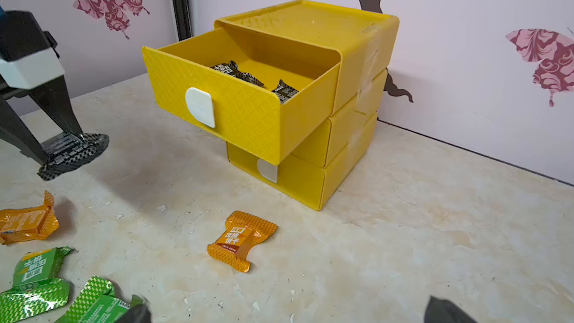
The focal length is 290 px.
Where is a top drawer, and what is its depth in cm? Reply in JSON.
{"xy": [237, 108], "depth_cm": 26.2}
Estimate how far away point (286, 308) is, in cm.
31.8
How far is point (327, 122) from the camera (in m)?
0.338
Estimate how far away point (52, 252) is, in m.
0.334
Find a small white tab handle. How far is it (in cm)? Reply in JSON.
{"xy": [197, 98], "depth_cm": 27.4}
